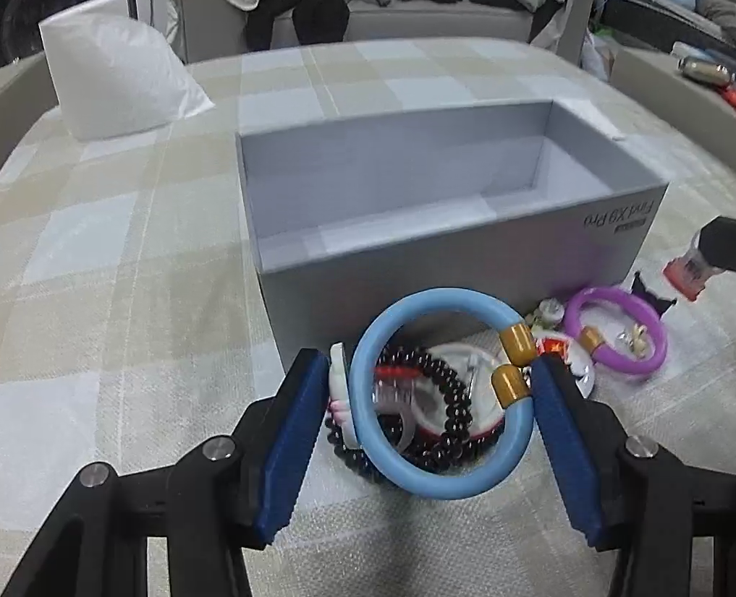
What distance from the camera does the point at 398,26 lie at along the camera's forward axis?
41.74 inches

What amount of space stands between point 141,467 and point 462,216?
205mm

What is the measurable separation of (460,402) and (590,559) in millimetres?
75

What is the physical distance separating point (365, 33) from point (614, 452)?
4.061ft

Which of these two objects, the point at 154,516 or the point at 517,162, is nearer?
the point at 154,516

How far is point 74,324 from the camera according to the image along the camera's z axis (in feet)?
0.626

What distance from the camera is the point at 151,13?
1025mm

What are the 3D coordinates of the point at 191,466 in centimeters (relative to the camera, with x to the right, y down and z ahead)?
(-3.4, 3.2, 7.6)

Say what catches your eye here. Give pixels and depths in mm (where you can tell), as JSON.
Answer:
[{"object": "blue bangle", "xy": [442, 397]}, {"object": "white bag", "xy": [115, 78], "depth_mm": 300}, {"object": "checked cloth", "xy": [64, 266], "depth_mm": 220}, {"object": "purple bangle", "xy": [619, 342]}, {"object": "open grey box", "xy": [427, 266], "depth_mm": 148}]

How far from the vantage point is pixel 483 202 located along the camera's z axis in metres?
0.254

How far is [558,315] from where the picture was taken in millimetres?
183

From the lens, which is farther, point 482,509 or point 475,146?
point 475,146

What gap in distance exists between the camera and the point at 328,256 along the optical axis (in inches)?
5.19

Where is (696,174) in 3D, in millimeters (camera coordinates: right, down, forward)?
(279, -101, 294)

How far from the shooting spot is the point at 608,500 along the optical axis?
66mm

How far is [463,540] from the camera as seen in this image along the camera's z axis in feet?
0.428

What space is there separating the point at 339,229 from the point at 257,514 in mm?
182

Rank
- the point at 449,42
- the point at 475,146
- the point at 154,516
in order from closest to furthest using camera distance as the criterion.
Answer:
the point at 154,516 < the point at 475,146 < the point at 449,42
